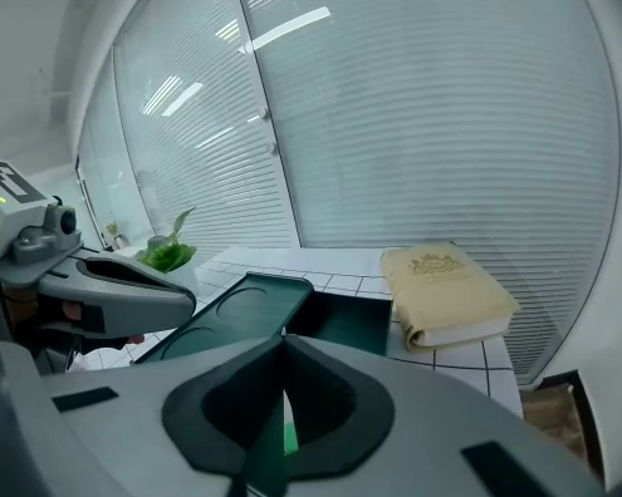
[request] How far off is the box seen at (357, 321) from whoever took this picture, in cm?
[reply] 27.3
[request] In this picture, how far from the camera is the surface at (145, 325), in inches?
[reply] 3.5
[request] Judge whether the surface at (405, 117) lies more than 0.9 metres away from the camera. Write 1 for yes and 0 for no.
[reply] 0
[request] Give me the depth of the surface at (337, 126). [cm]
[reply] 45.6
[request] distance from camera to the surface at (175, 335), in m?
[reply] 0.213
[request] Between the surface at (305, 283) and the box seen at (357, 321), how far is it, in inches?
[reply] 3.8
